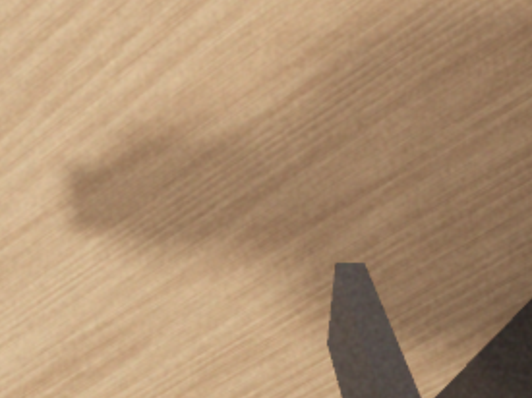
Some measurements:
Work out how far point (x=93, y=41) is from the camera's viewpoint. Round it. Say it as you would aloud.
Five inches
Work out how far point (x=101, y=259) is from the camera's viewpoint. Round it. Say it as you would aloud.
Six inches
Work out how far point (x=441, y=194) is from the camera's viewpoint. Round it. Say it as you would aloud.
Six inches
Work out how far point (x=182, y=306) is from the camera's viewpoint. Round it. Say it as you would aloud.
Six inches
